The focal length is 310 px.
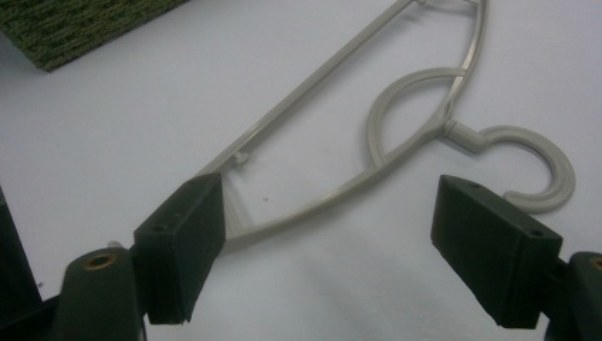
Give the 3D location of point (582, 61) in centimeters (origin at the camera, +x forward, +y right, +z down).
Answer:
(24.5, 22.5, -8.6)

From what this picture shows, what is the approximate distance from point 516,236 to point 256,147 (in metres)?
0.182

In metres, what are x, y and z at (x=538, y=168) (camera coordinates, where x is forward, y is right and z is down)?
(0.197, 0.153, -0.001)

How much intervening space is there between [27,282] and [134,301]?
0.197 m

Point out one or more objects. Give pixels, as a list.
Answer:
- flat grey plastic clothes hanger (398, 134)

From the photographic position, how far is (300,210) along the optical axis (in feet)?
0.625

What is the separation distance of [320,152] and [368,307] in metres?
0.105

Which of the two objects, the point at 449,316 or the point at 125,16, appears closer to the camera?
the point at 449,316

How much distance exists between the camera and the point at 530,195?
185 millimetres

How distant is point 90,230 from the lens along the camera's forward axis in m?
0.202

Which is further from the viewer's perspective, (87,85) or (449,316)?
(87,85)

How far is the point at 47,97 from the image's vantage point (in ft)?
0.921

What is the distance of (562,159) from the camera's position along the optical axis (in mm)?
194

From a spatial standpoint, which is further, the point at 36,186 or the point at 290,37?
the point at 290,37

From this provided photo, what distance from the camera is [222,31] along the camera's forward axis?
31.3 cm

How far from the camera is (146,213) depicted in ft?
0.675

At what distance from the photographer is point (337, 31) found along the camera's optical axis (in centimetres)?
29.7

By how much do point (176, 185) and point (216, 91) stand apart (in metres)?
0.093
